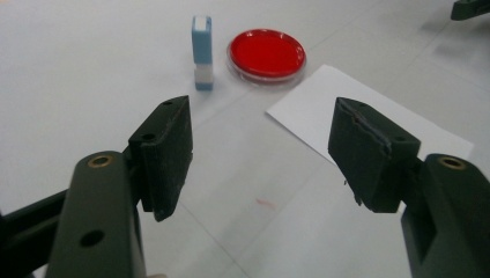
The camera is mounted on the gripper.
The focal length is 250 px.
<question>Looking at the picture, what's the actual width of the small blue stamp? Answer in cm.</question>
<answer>1.4 cm</answer>
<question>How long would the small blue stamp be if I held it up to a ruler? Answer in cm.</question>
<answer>6.2 cm</answer>
